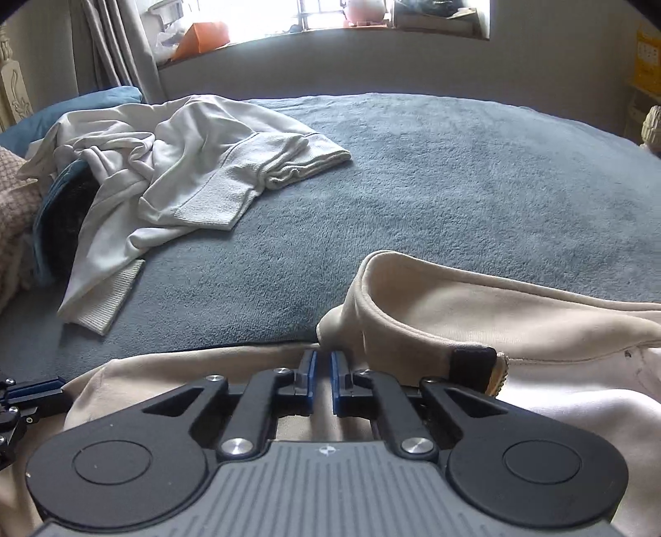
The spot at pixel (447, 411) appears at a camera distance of 6.5 centimetres.
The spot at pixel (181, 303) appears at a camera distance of 18.5 centimetres.
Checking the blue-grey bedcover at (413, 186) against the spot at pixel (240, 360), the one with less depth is the spot at pixel (240, 360).
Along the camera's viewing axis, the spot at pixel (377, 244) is 20.8 centimetres out.
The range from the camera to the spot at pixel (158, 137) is 31.2 centimetres.
